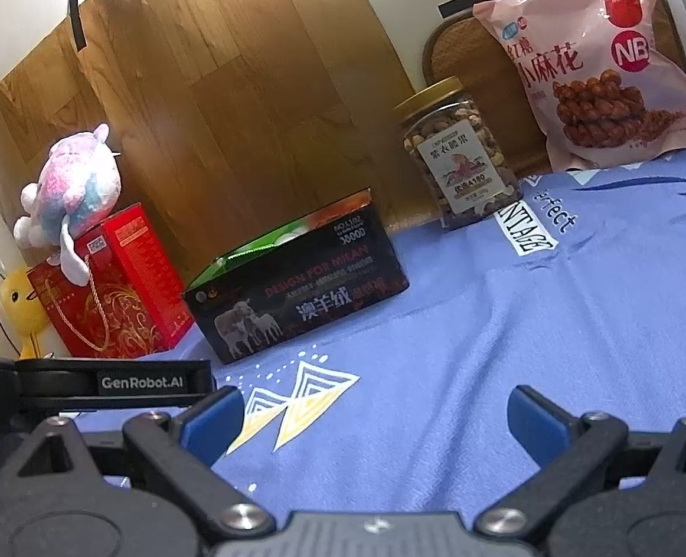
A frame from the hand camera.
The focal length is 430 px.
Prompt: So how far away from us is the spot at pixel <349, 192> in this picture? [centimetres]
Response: 58.4 cm.

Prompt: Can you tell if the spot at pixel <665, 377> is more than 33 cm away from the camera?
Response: No.

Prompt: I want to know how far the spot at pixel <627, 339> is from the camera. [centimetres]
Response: 19.6 cm.

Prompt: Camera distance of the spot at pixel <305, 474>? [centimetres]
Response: 23.3 cm.

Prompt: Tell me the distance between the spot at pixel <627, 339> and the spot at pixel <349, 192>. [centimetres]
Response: 43.9 cm.

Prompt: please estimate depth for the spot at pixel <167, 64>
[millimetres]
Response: 523 mm.

